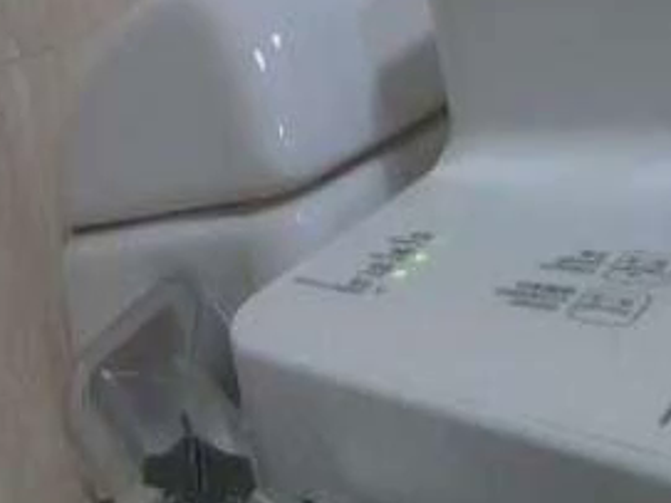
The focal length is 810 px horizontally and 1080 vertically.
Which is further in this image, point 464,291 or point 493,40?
point 493,40

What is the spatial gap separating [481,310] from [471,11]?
3.58 inches

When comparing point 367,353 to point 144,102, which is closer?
point 367,353

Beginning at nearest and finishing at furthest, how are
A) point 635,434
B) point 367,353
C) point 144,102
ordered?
1. point 635,434
2. point 367,353
3. point 144,102

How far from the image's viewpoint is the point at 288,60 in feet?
0.920

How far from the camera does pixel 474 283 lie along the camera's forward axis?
20.2 centimetres

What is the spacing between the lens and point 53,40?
0.326 m

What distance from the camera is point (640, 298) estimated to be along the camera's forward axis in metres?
0.183

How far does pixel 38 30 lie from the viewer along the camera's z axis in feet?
1.053

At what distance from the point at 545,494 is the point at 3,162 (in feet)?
0.753

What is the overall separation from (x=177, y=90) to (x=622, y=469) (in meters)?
0.193

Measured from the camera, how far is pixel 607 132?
0.239 metres

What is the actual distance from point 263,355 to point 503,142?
103 mm

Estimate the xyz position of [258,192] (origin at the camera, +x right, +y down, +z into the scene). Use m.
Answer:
(-0.028, -0.016, 0.283)

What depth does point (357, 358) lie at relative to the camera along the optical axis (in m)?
0.183

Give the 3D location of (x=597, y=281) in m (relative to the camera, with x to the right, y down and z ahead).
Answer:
(0.055, 0.005, 0.191)

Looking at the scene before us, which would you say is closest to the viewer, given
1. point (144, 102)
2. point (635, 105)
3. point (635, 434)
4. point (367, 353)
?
point (635, 434)

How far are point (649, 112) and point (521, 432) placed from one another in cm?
10.3

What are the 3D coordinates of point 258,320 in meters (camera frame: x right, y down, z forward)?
(-0.020, 0.013, 0.203)

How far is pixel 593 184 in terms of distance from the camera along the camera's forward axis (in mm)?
236

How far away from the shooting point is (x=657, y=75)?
0.746ft

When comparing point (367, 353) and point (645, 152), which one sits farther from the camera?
point (645, 152)

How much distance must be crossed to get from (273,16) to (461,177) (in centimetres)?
7.8
